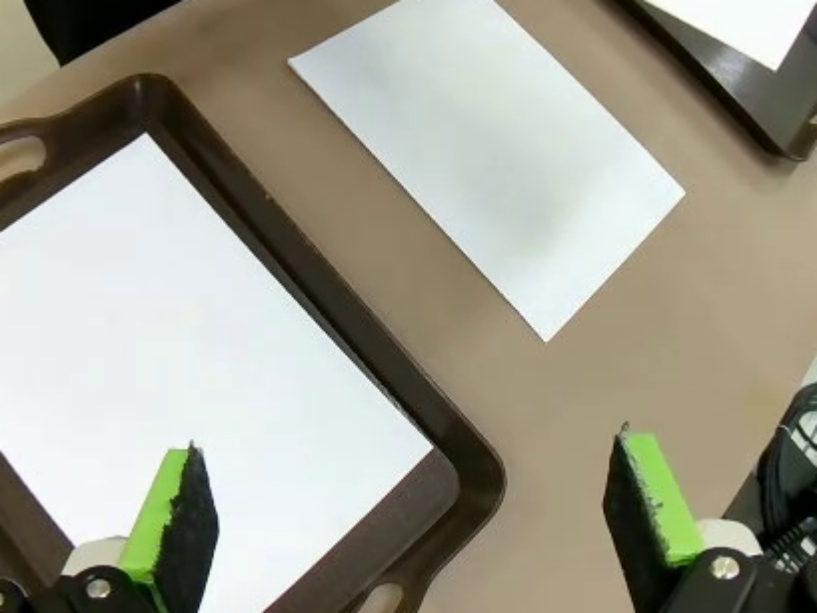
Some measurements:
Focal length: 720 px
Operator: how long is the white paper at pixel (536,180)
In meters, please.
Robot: 0.296 m
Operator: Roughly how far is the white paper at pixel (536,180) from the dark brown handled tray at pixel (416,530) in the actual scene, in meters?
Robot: 0.291 m
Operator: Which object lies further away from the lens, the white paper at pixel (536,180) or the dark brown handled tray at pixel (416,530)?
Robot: The white paper
